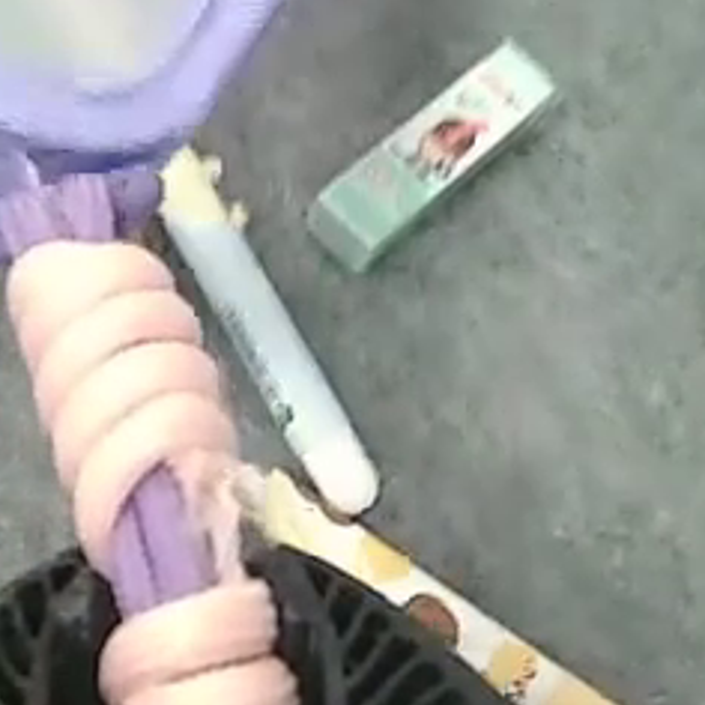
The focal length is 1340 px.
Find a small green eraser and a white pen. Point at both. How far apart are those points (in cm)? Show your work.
Small green eraser: pixel (488, 109), depth: about 29.5 cm
White pen: pixel (201, 228), depth: about 27.7 cm
Offset in the image plane: about 6.8 cm
Depth offset = 29.5 - 27.7 = 1.8 cm
Distance = sqrt(offset in the image plane^2 + depth offset^2) = sqrt(6.8^2 + 1.8^2) = 7.0 cm
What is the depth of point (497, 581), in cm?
27.0
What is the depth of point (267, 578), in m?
0.13
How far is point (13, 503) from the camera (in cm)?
25.8
